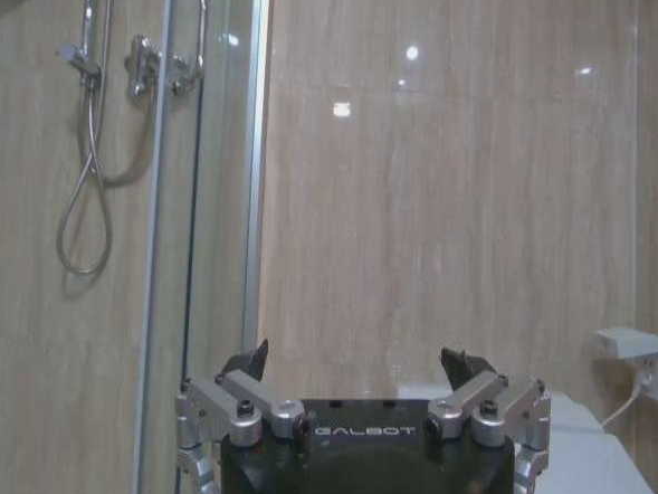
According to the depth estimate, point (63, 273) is 1.030m from the camera.
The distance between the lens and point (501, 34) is 1.065m.
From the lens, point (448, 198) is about 1.034m away.
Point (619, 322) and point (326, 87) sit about 0.959m from each other.
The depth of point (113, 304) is 1.023m.
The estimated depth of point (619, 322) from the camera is 0.973m.
